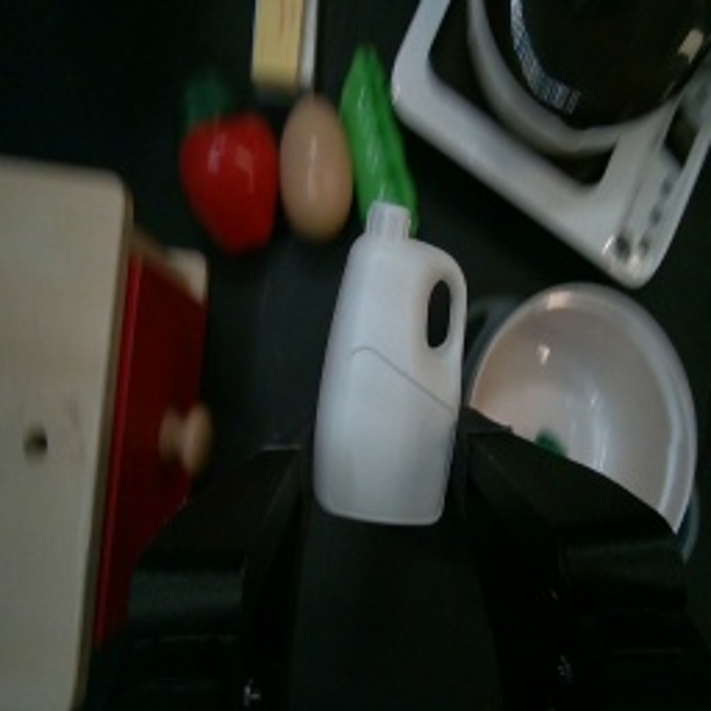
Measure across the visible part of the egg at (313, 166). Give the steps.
True size ≈ 3.6 cm
Edges: (281, 166), (351, 166)
Size in the image = 351 - 281 = 70 px
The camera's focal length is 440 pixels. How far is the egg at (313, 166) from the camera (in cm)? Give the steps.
Depth = focal length × true size / size in the image = 440 × 3.6 / 70 = 22.6 cm
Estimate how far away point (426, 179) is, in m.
0.256
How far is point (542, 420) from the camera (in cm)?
25.1
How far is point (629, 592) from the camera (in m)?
0.070
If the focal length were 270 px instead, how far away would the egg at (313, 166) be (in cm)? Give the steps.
Depth = focal length × true size / size in the image = 270 × 3.6 / 70 = 13.9 cm
